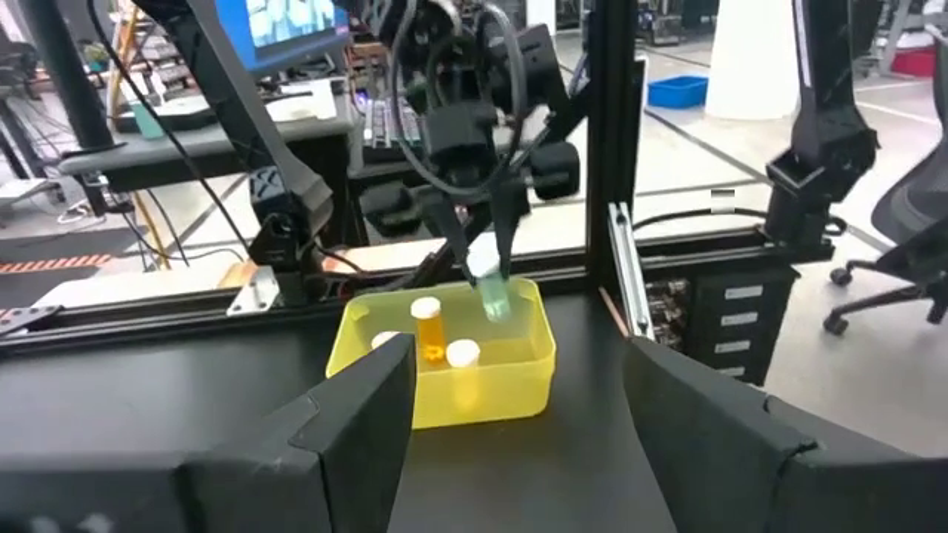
How many centimetres is the white translucent medicine bottle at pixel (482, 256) from the camera along each axis? The axes are x right, y down, z forward; give signed x, y, z.

0.3, -1.1, 39.4

